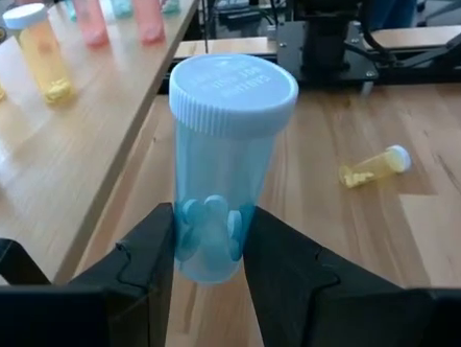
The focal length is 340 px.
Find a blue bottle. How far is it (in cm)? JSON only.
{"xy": [227, 169], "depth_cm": 8.0}
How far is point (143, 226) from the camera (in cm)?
8.5
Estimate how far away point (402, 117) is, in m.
0.39
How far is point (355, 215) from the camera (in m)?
0.30
